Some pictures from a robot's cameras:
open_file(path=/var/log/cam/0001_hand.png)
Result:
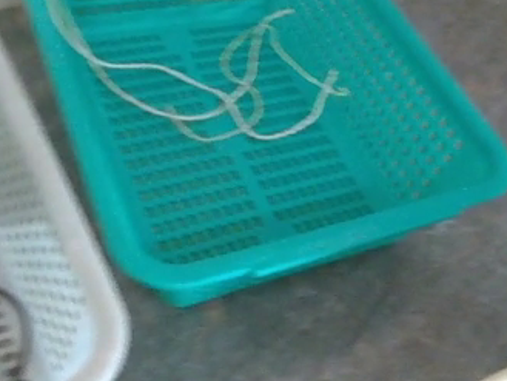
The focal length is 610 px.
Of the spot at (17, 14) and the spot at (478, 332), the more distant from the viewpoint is the spot at (17, 14).
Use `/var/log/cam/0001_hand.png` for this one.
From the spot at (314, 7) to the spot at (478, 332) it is 12 in.
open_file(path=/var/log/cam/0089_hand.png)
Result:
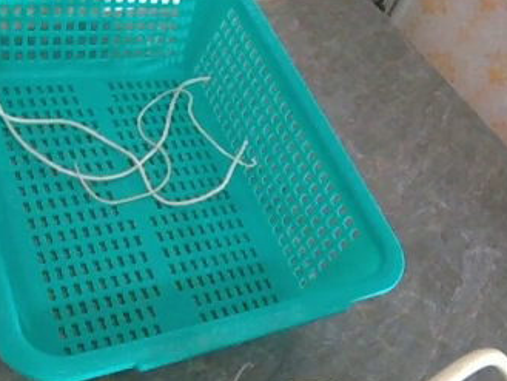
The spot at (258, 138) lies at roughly 21 in from the camera.
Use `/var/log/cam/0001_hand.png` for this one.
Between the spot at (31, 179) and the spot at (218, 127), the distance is 8 in.
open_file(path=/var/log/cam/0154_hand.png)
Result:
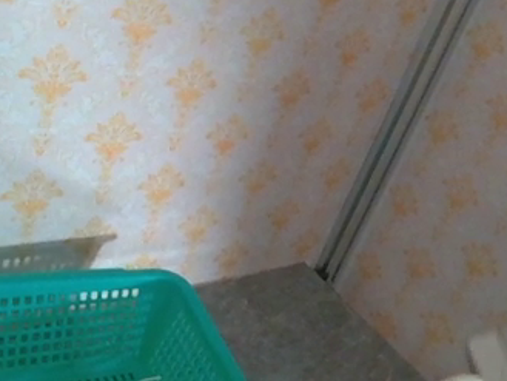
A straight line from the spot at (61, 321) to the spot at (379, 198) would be 20 in long.
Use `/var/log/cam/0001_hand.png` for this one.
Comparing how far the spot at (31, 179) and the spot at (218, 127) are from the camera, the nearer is the spot at (31, 179).
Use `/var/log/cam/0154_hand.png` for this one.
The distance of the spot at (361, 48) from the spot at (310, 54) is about 3 in.
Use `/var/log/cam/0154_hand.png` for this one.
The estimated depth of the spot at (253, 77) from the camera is 27 in.
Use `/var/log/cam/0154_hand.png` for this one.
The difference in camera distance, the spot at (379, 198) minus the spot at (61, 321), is 12 in.
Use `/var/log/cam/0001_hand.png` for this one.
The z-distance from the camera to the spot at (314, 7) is 21 in.
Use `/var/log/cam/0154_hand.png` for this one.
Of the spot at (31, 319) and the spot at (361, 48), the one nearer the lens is the spot at (31, 319).
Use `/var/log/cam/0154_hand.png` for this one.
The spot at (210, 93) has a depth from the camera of 26 in.
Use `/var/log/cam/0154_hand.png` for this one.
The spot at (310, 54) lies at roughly 28 in from the camera.
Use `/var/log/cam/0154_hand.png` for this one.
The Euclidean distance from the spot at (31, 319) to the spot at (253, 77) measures 13 in.
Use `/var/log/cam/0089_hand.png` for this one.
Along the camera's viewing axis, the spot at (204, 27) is 23 in out.
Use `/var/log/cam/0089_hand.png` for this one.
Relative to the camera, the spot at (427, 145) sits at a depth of 27 in.
